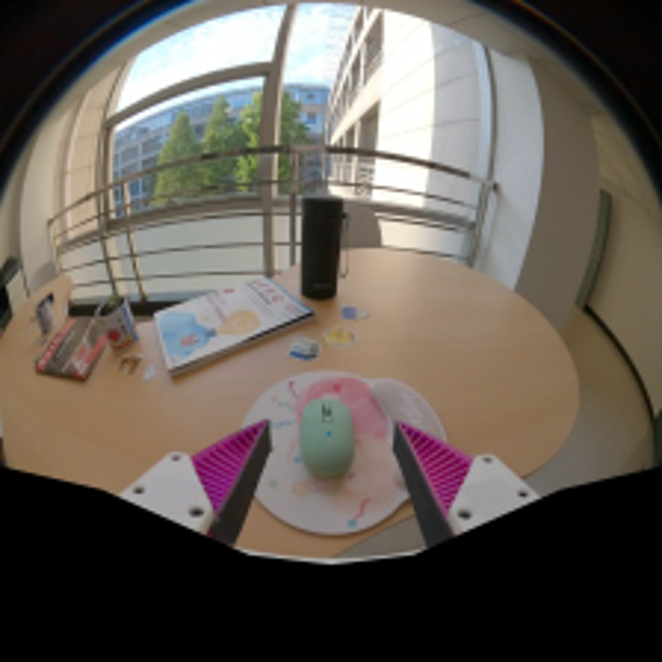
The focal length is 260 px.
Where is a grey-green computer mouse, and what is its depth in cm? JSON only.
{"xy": [326, 432], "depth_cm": 25.3}
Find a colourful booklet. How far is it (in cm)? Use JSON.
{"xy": [196, 332], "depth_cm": 41.1}
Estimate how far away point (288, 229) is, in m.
1.606
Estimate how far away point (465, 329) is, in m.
0.493
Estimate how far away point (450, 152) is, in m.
1.399
